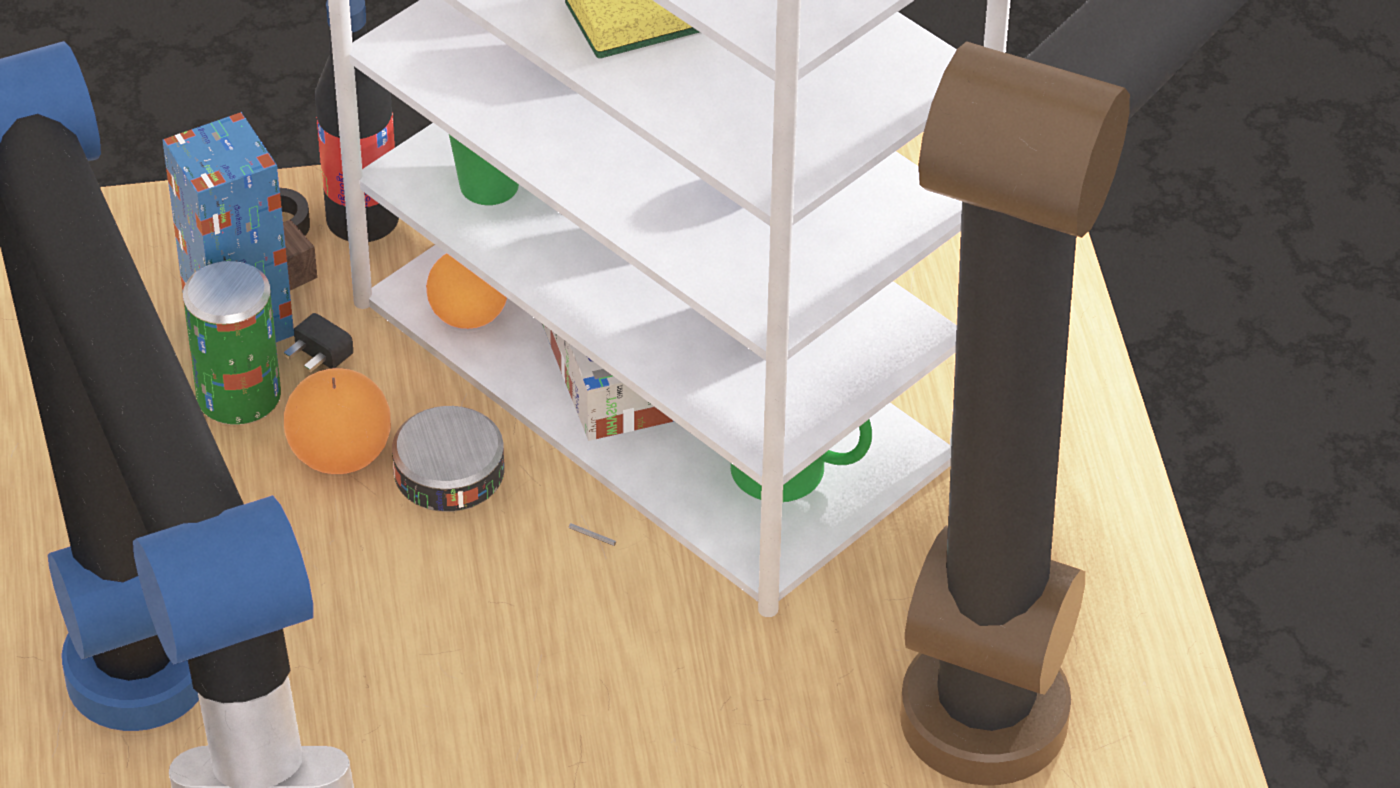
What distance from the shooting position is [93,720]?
8.919 ft

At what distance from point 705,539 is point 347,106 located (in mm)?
425

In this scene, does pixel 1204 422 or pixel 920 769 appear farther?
pixel 1204 422

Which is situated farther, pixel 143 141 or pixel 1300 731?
pixel 143 141

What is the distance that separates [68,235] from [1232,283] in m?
2.170

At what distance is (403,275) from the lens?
3.023m

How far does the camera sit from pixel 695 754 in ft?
8.890

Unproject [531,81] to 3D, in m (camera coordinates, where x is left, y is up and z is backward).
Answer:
(0.125, 0.232, -2.793)

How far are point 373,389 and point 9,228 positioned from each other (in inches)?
17.47

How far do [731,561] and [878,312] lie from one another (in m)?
0.217

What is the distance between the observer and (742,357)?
9.134 ft

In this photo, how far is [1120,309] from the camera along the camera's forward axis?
427.1 cm

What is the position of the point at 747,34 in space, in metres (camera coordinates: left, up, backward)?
(-0.031, 0.233, -2.439)

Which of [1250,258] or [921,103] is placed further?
[1250,258]

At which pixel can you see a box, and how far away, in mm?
[229, 206], 2855 mm

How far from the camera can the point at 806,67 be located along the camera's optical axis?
242.2 centimetres

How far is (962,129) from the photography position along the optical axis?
2.218m

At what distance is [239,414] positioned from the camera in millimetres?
2909
